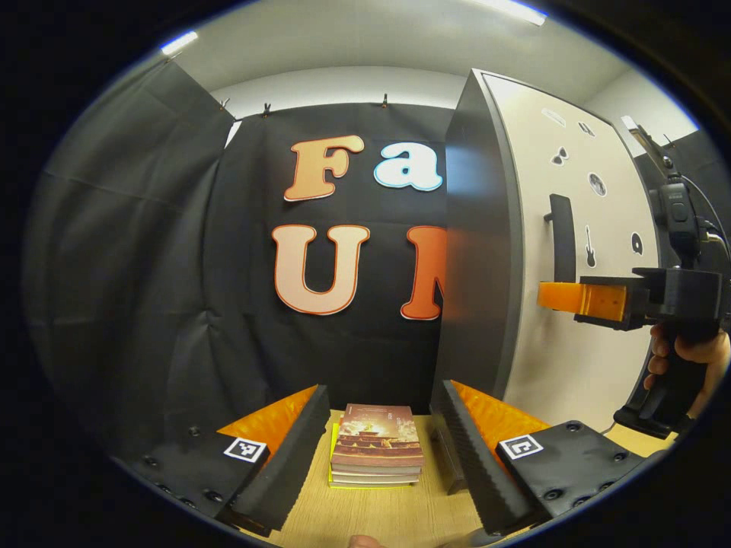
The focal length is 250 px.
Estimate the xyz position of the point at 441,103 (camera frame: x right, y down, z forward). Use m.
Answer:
(0.316, -0.859, 0.782)

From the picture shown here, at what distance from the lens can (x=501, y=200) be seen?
0.270 metres

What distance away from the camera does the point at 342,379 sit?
0.692 m

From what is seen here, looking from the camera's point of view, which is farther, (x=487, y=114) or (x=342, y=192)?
(x=342, y=192)

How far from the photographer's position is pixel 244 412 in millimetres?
696

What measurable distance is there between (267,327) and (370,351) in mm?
348

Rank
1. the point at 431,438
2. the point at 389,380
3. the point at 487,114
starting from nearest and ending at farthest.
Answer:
the point at 487,114, the point at 431,438, the point at 389,380

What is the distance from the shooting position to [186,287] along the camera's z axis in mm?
648

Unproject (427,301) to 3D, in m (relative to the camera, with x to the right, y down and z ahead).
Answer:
(0.178, 0.088, 0.677)

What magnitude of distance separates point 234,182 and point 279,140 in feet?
0.848

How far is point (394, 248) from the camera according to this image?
71.4 centimetres

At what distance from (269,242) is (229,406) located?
70.6cm

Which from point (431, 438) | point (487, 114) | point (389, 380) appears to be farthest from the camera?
point (389, 380)

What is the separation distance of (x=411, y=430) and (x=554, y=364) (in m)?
0.347

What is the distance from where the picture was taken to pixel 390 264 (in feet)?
2.327

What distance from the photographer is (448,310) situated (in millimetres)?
536

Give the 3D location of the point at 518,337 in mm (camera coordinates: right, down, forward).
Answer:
(176, 83, 231)

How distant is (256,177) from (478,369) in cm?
94.7

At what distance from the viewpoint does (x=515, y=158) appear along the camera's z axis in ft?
0.794

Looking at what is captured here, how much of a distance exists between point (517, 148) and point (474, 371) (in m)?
0.378

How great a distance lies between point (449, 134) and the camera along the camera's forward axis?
536 mm

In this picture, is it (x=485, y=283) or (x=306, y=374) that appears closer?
(x=485, y=283)
